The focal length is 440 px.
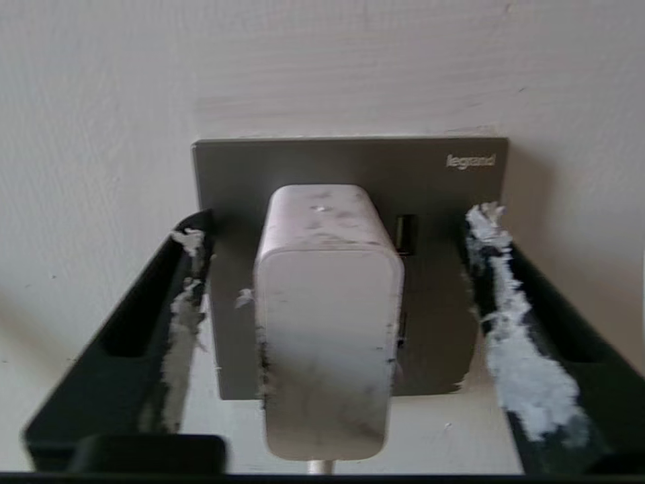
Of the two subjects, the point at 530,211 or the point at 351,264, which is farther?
the point at 530,211

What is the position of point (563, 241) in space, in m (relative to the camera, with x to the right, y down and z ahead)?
(0.081, 0.000, 0.151)

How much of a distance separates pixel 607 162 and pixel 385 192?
0.234ft

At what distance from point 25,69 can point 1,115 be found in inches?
0.71

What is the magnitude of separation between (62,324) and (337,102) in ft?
0.43

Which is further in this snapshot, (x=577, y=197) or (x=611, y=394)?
(x=577, y=197)

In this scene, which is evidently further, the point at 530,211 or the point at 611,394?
the point at 530,211

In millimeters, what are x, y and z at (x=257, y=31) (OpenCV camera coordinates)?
(-19, -62, 128)

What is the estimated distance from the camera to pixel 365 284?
0.299ft

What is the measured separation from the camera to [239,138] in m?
0.14

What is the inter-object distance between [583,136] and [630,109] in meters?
0.01

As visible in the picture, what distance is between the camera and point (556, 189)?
0.14 m

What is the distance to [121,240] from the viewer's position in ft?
0.49

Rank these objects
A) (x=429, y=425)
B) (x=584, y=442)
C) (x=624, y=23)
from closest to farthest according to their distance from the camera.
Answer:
(x=584, y=442) < (x=624, y=23) < (x=429, y=425)

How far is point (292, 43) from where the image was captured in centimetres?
12.9

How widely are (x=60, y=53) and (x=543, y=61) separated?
5.72 inches

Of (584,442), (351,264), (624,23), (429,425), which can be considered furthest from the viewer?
(429,425)

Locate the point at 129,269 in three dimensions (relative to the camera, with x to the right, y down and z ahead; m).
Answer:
(-0.070, 0.010, 0.155)

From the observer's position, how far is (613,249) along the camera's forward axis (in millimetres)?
153

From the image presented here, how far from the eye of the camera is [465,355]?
0.520ft

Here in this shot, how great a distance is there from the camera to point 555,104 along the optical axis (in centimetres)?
13.6

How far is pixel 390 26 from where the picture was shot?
0.421 feet

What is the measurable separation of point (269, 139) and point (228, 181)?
1.8 centimetres
